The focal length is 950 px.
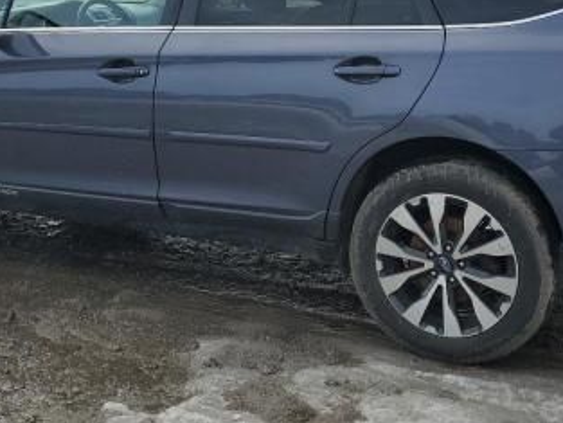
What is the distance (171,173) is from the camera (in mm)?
4243

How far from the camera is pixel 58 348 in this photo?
4.05 meters

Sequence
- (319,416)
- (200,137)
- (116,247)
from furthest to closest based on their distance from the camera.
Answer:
(116,247)
(200,137)
(319,416)

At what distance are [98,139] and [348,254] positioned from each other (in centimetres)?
130

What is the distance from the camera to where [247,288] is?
467 centimetres

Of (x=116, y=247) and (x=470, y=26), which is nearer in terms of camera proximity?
(x=470, y=26)

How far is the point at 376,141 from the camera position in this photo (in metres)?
3.71

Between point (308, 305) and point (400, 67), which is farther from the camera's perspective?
point (308, 305)

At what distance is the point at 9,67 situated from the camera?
4.62 m

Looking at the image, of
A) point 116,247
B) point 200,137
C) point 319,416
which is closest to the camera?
point 319,416

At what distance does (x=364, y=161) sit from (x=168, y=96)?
959 mm

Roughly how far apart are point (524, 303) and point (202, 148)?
150cm

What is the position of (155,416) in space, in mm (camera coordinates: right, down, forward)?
(-447, 727, 3458)

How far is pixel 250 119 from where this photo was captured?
13.0 feet

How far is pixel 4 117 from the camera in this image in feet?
15.3

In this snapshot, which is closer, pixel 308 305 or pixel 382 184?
pixel 382 184

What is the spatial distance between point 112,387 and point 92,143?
1.26 m

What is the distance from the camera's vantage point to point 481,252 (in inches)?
143

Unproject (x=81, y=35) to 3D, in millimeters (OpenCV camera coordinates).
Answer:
(-939, -829, 4427)

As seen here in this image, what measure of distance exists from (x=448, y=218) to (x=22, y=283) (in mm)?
2275

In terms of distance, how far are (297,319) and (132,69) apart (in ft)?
4.42

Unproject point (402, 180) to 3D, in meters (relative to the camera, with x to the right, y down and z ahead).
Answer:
(0.48, -0.12, 3.72)

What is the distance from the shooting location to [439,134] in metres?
3.59
